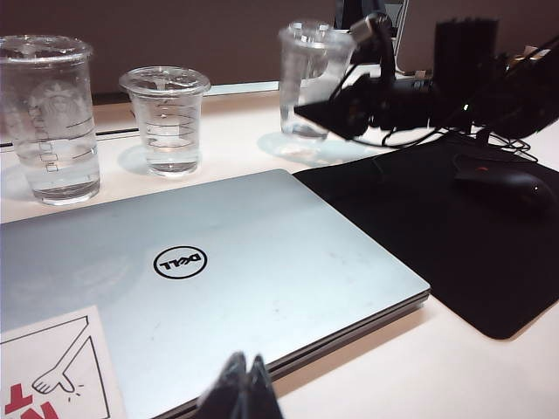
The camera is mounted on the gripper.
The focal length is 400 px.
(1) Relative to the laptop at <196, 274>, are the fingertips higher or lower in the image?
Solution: lower
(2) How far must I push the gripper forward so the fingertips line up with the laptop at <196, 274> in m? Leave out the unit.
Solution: 0.173
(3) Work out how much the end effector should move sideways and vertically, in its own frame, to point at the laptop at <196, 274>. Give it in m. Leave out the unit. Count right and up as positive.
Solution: [-0.060, -0.108]
